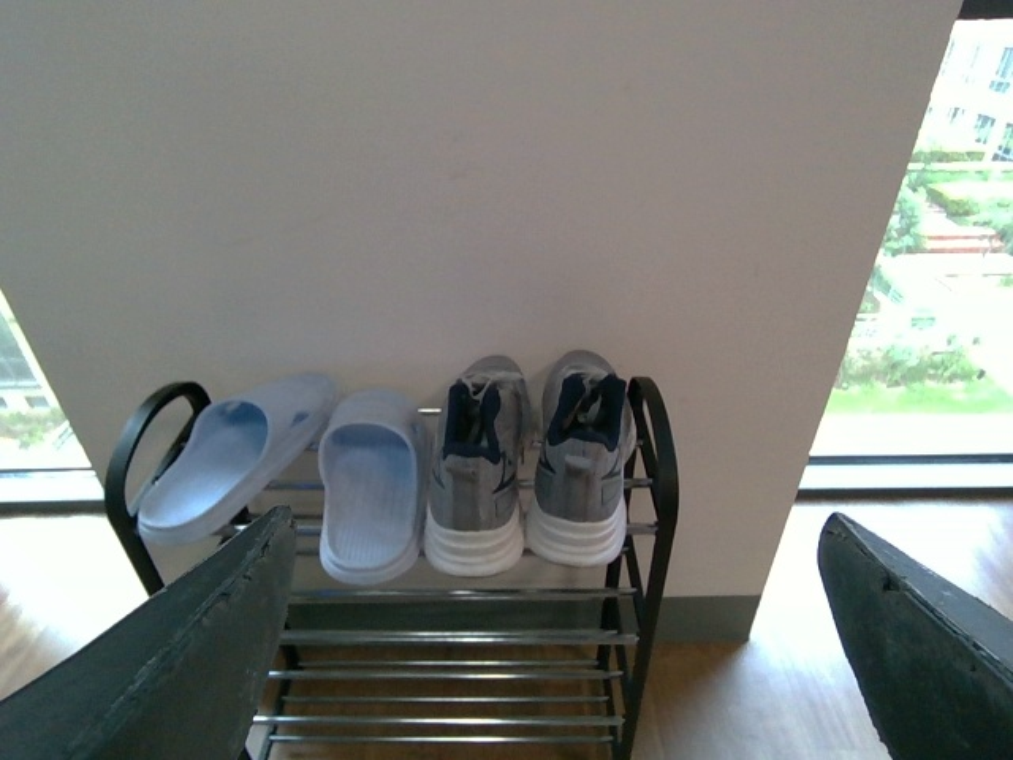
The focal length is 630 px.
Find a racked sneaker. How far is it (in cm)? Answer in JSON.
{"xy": [578, 507], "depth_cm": 49.5}
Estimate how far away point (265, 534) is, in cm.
8.8
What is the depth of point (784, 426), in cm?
68.6
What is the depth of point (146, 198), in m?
0.54
